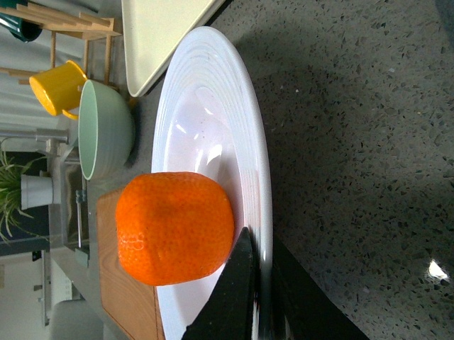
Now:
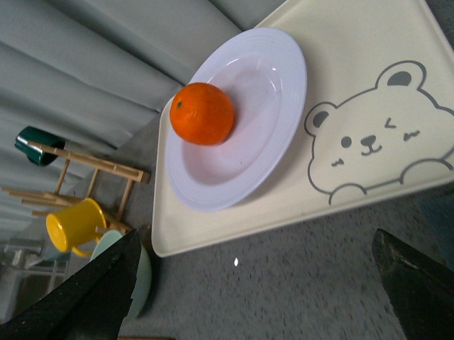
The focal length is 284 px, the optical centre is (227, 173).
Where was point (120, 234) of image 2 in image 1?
[95, 85]
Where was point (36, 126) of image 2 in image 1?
out of view
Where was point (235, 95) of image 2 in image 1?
out of view
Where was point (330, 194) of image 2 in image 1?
out of view
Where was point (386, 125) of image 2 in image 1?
out of view
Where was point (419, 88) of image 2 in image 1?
out of view
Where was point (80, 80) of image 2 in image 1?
out of view
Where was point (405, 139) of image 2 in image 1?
out of view
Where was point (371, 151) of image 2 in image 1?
out of view
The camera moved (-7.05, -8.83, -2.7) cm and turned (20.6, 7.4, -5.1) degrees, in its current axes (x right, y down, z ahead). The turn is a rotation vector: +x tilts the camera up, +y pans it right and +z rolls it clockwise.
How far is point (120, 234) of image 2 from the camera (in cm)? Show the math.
Match in image 1: (95, 85)
Lens distortion: small
Without the rotation = (95, 85) rotated by (-20.6, -7.4, 5.1) degrees = (60, 174)
Shift in x = 60 − 120 = -60 px
Pixels from centre = 60 − 227 = -167 px
Depth = (focal length × move right − pixels from centre × move ahead) ÷ shift = (284 × (-7.05) − (-167) × (-2.7)) ÷ (-60) = (-2002.2 − 450.9) ÷ (-60) = -2453.1 ÷ (-60) = 40.9 cm
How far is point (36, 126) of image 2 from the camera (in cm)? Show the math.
Match in image 1: out of view, so can't triangulate
Estimated depth ≈ 58.7 cm
